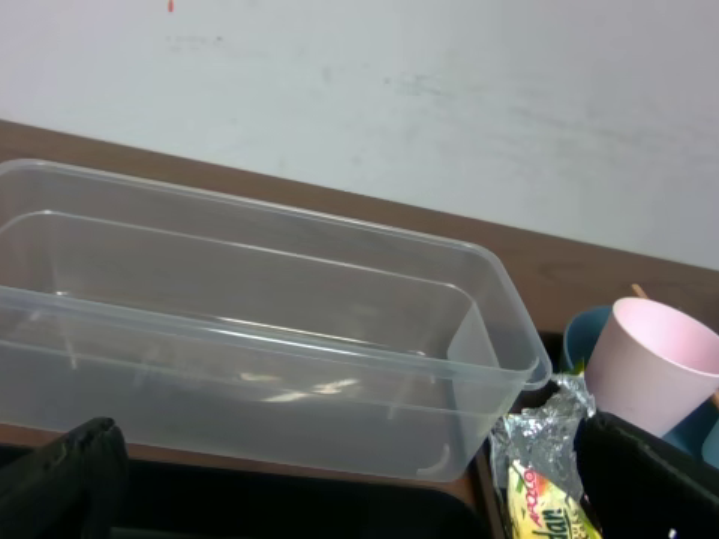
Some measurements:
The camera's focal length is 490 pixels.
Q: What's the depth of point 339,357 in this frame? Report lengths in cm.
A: 21.5
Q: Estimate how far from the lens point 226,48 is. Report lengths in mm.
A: 528
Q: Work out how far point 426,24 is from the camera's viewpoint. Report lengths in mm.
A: 515
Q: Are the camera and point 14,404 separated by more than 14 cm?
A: yes
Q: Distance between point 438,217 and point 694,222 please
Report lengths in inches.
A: 13.3
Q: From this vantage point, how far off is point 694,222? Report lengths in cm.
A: 63.6
